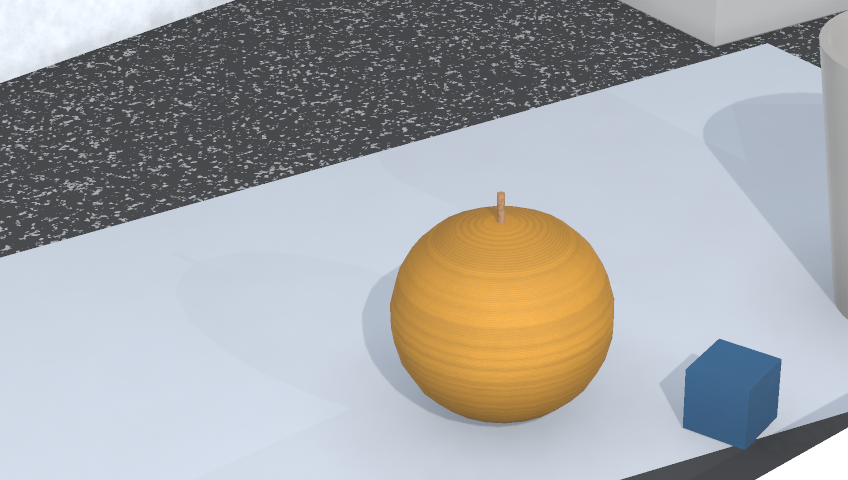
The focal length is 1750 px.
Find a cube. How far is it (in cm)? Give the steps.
Location: (731, 393)
Edge pixels: (716, 439), (746, 347)
Span in pixels = sqrt((746 - 716)^2 + (439 - 347)^2) = 97 px
Physical span ≈ 3.1 cm
Depth = focal length * physical span / span in pixels = 1750 * 3.1 / 97 = 55.9 cm
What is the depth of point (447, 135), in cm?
76.7
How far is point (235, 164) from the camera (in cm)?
283.3
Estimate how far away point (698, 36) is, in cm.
323.6
